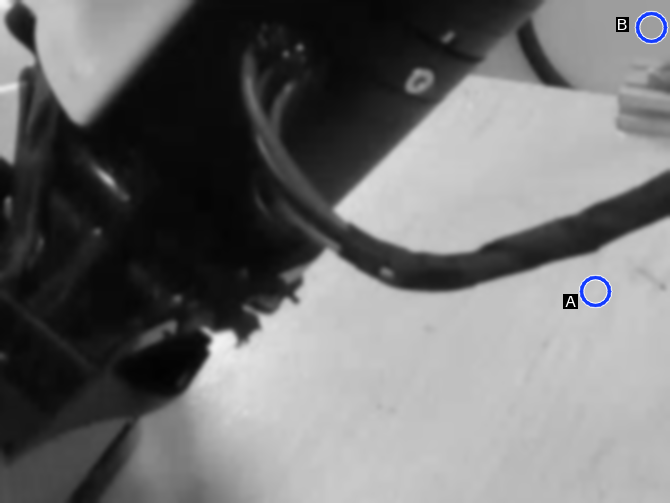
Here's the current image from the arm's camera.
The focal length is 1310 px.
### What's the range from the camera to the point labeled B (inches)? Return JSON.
{"answer_in": 54.2}

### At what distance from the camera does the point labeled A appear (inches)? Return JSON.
{"answer_in": 20.5}

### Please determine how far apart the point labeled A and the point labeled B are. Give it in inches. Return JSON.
{"answer_in": 36.3}

